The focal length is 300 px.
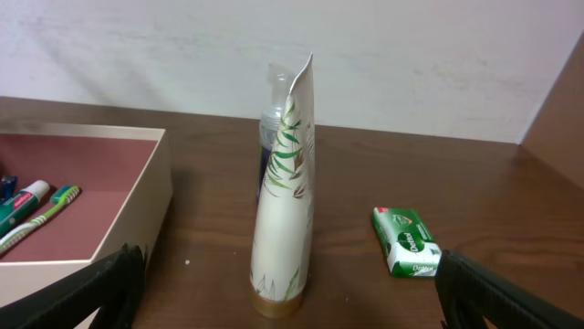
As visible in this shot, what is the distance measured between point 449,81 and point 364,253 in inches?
17.02

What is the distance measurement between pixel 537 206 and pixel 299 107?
1.597 ft

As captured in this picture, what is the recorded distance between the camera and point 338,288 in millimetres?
289

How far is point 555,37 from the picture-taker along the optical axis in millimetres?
545

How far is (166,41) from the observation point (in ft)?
1.77

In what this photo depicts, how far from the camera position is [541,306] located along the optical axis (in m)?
0.06

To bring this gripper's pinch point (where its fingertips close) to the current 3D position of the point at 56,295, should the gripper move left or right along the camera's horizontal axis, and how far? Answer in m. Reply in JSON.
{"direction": "left", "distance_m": 0.049}

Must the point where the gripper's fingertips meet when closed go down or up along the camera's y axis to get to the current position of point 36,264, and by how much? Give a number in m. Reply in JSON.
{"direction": "down", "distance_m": 0.024}

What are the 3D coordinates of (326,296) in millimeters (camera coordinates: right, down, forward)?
(35, 126, 280)

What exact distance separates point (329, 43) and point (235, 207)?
35.5 centimetres

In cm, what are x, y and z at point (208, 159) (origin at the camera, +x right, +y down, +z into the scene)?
(-12.7, -0.6, 46.5)

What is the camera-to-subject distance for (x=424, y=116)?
621mm

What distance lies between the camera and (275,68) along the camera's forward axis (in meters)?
0.57

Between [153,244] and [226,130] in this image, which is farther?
[226,130]

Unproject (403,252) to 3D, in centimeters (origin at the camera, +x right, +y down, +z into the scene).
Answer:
(11.6, 9.1, 29.9)

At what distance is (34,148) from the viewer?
1.079ft

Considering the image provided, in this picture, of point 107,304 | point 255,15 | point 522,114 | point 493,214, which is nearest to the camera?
point 107,304

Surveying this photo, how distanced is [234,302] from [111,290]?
0.682 feet

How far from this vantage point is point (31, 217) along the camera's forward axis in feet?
1.04

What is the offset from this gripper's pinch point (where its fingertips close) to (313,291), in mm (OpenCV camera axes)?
(23, 88, 189)

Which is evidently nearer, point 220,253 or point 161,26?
point 220,253

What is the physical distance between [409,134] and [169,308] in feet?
1.83

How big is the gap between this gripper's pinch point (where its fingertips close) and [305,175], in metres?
0.09

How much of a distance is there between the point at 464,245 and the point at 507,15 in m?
0.44

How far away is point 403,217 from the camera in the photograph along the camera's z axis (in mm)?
346

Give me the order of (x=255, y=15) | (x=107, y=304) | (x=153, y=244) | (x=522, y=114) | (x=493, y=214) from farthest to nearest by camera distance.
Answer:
1. (x=522, y=114)
2. (x=255, y=15)
3. (x=493, y=214)
4. (x=153, y=244)
5. (x=107, y=304)

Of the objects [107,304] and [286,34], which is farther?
[286,34]
